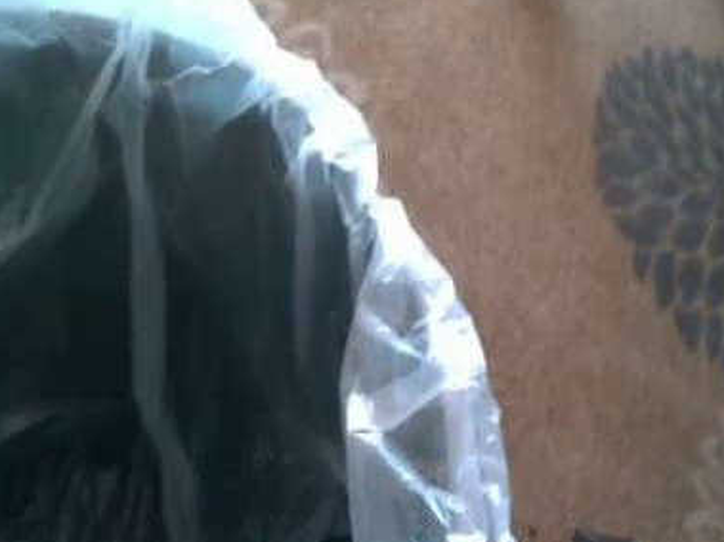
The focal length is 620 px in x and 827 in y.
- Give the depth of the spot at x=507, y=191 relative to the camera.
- 58.1cm
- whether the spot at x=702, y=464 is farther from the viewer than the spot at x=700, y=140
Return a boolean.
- False
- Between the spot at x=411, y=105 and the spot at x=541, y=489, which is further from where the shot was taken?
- The spot at x=411, y=105
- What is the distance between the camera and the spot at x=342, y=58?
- 60.4cm
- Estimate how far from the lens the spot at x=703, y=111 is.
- 70.6cm
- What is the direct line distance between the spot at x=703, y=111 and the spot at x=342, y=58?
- 43.0cm
